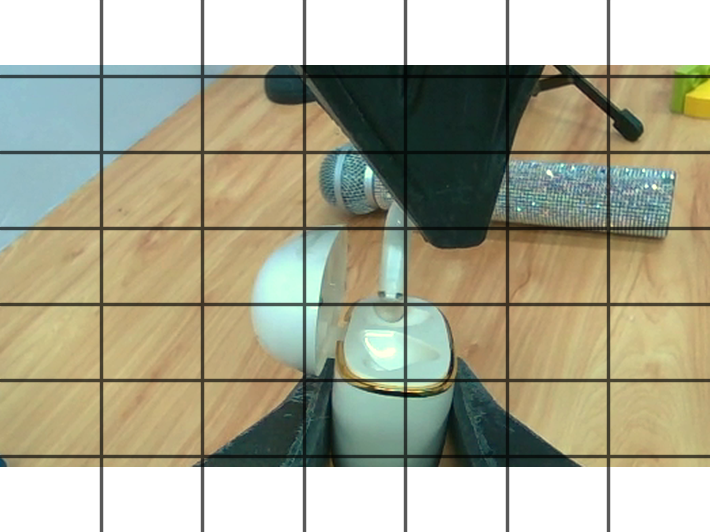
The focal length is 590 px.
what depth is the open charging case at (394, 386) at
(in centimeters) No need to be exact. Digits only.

10

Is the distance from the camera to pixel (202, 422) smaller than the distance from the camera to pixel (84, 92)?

yes

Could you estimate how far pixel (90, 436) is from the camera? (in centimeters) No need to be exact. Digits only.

34

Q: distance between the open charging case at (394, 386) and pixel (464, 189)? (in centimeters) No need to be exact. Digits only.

4

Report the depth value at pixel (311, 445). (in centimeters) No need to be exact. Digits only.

9

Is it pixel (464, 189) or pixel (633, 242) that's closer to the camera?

pixel (464, 189)

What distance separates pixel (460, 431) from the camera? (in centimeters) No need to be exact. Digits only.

10

